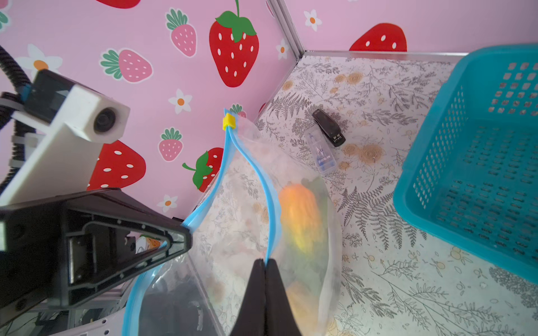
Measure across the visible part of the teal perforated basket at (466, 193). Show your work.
Real size ≈ 25.4 cm
Opposite edges: (465, 56), (465, 250)
Size in the image = 250 − 56 = 194 px
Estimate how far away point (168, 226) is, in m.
0.139
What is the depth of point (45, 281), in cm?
12.0
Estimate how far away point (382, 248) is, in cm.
31.7
